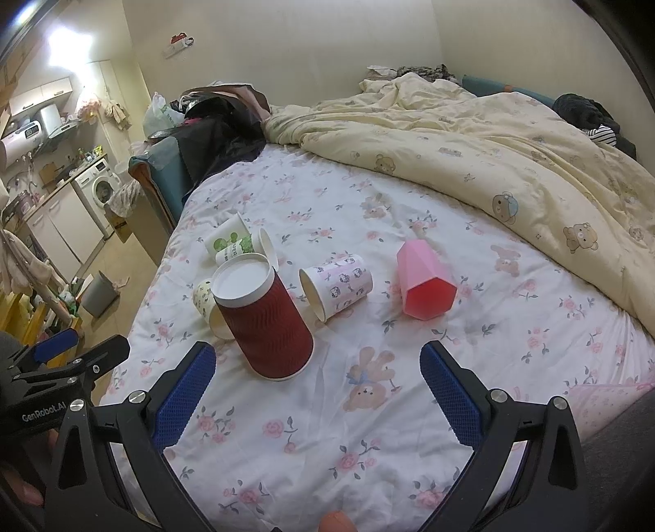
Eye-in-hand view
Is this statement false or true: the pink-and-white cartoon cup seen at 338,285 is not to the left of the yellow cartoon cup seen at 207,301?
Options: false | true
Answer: true
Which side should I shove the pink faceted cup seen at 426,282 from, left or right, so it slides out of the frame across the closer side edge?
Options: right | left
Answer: left
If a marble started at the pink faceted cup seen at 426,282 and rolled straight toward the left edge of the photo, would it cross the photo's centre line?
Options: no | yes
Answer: yes
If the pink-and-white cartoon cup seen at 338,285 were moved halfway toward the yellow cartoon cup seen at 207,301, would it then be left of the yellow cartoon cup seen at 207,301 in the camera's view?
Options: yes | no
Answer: no
